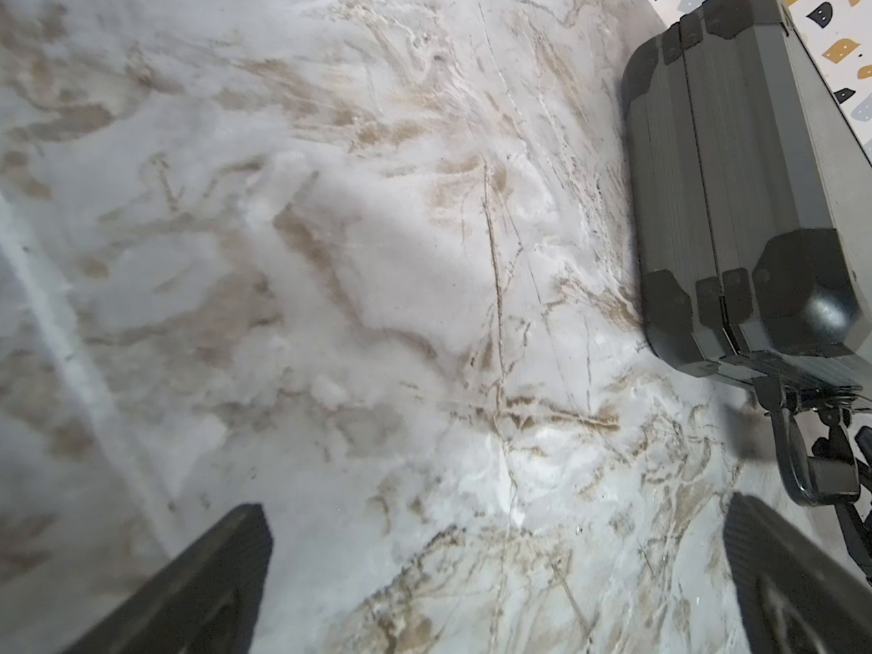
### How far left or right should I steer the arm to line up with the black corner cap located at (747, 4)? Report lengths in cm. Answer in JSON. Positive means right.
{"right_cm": 14.3}

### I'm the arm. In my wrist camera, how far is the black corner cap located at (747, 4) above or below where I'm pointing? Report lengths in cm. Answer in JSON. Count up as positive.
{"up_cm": 9.1}

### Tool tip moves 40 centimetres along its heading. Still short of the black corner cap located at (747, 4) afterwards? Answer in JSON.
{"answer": false}

